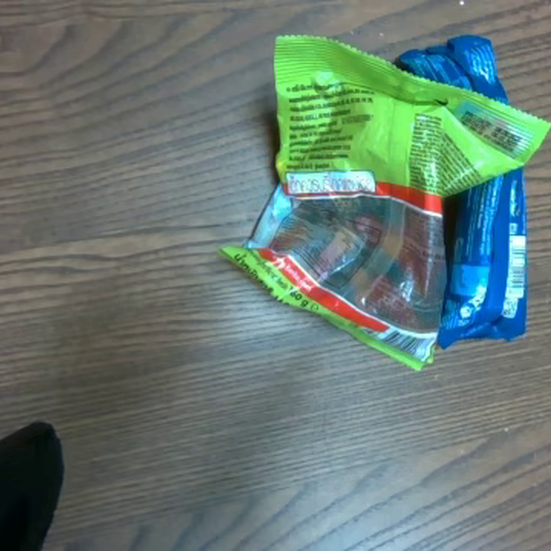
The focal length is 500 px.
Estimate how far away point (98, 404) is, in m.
0.273
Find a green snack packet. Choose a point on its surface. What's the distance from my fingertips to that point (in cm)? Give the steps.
Where the fingertips would meet: pixel (311, 453), depth ≈ 9.5 cm
Green snack packet: pixel (397, 138), depth ≈ 24.6 cm
Ahead = object depth − fingertip depth = 24.6 − 9.5 = 15.1 cm
Right of the fingertips ≈ 4.1 cm
Down from the fingertips ≈ -10.3 cm
Total distance = √(ahead² + right² + down²) = √(15.1² + 4.1² + (-10.3)²) = 18.7 cm
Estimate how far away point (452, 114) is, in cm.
24.4
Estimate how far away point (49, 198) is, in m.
0.272
